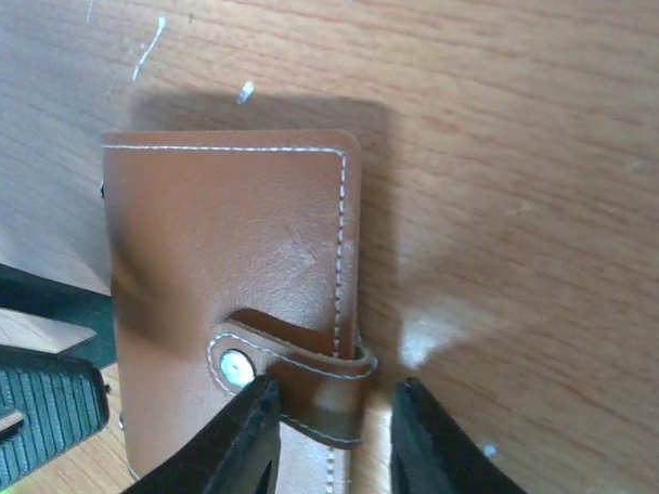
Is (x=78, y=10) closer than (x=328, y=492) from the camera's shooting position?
No

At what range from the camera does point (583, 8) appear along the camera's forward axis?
6.8cm

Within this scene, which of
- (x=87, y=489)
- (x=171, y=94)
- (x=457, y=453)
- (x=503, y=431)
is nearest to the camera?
(x=457, y=453)

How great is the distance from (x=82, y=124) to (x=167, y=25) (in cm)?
5.0

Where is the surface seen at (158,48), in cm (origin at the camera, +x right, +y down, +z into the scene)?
(-4.7, -5.5, 11.8)

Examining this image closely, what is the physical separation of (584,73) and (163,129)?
0.10 metres

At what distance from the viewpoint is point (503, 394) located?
0.280 feet

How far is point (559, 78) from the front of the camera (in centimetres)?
7.2

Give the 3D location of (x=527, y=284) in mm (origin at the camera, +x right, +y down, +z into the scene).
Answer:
(38, 7, 80)

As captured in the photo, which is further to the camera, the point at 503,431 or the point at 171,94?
the point at 171,94

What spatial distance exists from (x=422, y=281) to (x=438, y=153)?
2.7cm

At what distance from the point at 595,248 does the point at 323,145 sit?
0.172 feet

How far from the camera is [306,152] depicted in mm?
84

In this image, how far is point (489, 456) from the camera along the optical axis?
0.09m

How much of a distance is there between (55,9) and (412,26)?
0.407 feet

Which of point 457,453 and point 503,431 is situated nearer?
point 457,453

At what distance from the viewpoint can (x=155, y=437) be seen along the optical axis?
0.407ft

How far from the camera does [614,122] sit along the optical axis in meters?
0.07

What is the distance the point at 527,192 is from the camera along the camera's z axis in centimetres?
7.7

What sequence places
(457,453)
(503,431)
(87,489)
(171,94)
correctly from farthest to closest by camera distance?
(87,489), (171,94), (503,431), (457,453)

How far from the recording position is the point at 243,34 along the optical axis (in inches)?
4.05

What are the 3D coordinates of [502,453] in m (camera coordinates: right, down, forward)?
(0.036, 0.043, 0.087)

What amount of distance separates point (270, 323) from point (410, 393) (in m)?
0.03
